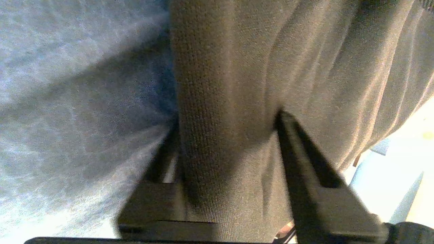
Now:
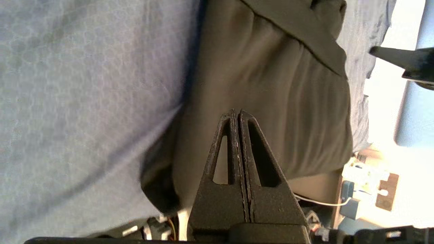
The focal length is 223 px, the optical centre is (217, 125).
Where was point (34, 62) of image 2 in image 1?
out of view
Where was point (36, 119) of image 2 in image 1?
out of view
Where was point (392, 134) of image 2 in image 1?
out of view
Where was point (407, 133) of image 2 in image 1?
out of view
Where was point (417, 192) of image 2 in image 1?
out of view
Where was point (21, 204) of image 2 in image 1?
out of view
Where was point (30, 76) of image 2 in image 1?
out of view
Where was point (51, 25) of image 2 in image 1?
out of view
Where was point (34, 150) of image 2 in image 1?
out of view
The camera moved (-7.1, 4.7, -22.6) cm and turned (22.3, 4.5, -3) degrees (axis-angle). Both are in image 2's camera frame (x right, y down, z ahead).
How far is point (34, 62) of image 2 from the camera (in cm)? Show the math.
Same point in image 1: out of view, so can't triangulate
Depth by eye ≈ 12.9 cm
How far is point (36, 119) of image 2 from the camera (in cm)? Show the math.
Same point in image 1: out of view, so can't triangulate
Depth by eye ≈ 13.4 cm
